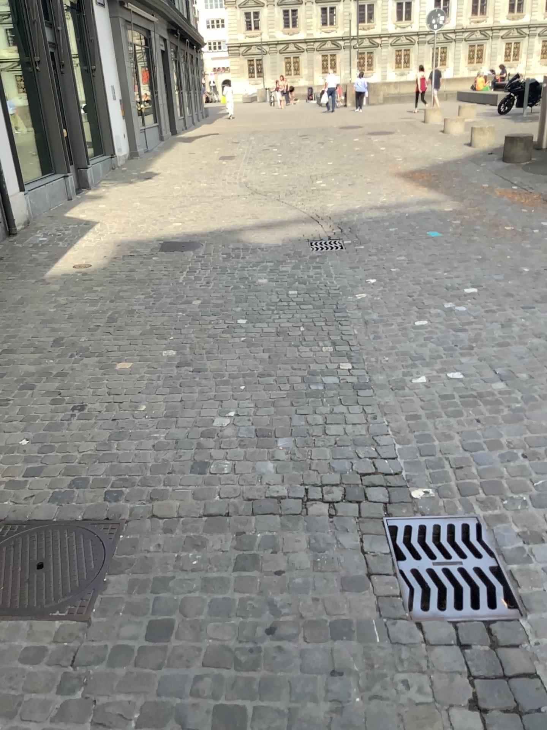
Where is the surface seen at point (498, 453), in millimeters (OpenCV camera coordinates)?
(1028, 438, 2744)

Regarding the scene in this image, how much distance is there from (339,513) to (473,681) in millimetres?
833

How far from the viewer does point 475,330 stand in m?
4.04

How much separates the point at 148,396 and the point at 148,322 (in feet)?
3.90

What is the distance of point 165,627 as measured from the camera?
75.7 inches

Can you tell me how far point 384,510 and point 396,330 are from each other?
193 centimetres

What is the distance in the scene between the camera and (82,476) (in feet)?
8.94

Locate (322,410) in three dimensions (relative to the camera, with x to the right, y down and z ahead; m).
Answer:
(0.26, 0.28, 3.20)

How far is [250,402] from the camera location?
330cm

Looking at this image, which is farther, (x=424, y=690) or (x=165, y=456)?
(x=165, y=456)

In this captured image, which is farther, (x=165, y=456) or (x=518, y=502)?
(x=165, y=456)

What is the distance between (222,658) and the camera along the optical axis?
1.81 metres

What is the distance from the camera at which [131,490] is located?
8.59 feet

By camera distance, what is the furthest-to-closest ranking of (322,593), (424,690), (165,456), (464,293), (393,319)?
(464,293) → (393,319) → (165,456) → (322,593) → (424,690)

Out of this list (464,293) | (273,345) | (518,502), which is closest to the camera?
(518,502)

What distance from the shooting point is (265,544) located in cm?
228

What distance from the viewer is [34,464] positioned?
111 inches

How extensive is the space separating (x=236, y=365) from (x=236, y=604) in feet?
6.29

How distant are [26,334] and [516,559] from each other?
355 centimetres

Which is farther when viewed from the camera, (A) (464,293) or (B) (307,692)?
(A) (464,293)

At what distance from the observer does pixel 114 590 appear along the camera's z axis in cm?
208

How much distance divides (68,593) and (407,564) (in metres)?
1.20

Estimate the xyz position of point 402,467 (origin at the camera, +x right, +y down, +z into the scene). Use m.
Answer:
(0.58, 0.50, 2.72)
